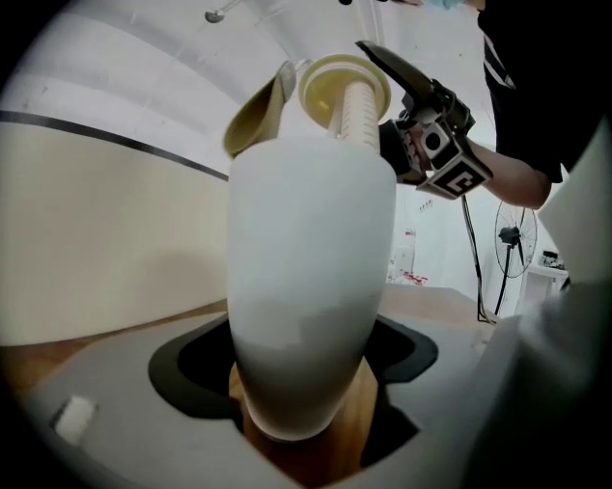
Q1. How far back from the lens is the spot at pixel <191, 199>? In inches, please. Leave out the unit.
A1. 8.3

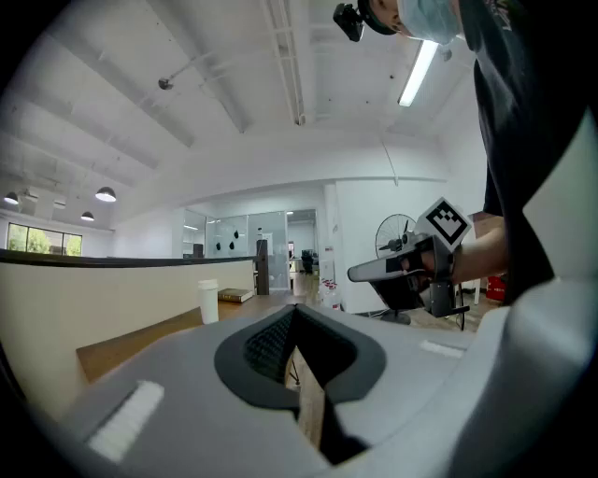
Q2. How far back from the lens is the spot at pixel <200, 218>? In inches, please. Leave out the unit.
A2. 154.5

